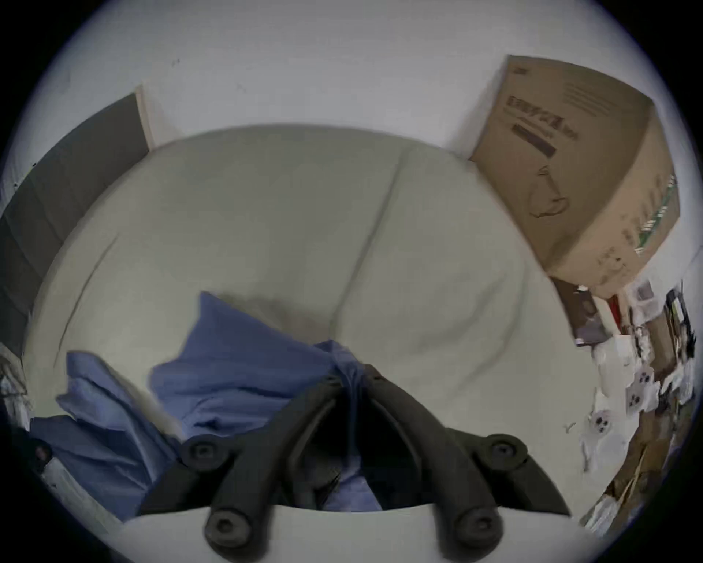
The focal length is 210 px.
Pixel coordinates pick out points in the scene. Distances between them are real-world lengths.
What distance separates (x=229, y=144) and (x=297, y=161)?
0.304 m

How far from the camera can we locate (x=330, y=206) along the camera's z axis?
32.1 cm

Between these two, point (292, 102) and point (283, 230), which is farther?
point (292, 102)

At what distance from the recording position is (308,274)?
0.796 feet

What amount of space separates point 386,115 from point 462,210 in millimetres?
512

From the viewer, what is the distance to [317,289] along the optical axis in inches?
9.17

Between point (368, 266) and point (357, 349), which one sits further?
point (368, 266)

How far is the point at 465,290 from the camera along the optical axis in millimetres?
259

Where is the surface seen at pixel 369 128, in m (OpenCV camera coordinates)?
(0.068, -0.570, 0.638)

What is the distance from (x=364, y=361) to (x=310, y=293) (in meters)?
0.093

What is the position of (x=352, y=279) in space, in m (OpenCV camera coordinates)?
(0.001, -0.002, 0.246)

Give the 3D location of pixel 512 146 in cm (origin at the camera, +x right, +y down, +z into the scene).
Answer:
(48.3, -40.8, 41.3)

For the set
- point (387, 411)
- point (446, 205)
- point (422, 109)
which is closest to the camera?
point (387, 411)

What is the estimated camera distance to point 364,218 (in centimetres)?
31.2

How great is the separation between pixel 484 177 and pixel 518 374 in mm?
627

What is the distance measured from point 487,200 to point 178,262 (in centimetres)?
65.6

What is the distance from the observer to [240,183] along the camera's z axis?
342 millimetres

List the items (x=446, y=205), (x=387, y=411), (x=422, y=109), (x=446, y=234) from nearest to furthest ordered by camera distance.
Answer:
(x=387, y=411)
(x=446, y=234)
(x=446, y=205)
(x=422, y=109)

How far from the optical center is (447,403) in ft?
0.578

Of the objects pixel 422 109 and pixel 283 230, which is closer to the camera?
pixel 283 230

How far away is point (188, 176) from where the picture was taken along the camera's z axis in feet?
1.185

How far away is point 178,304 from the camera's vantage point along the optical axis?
0.641 ft

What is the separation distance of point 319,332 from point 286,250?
0.118 m
